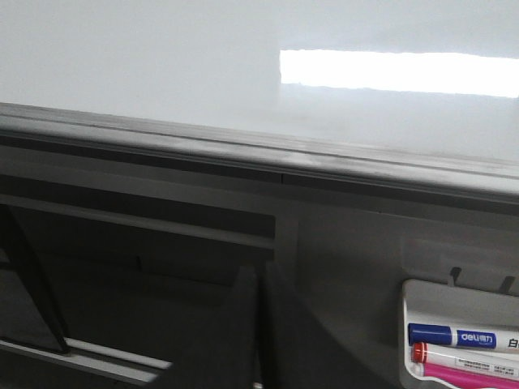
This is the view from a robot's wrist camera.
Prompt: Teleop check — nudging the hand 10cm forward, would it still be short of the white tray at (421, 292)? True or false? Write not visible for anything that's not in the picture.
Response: true

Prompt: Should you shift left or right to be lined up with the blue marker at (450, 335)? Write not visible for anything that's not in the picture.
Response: right

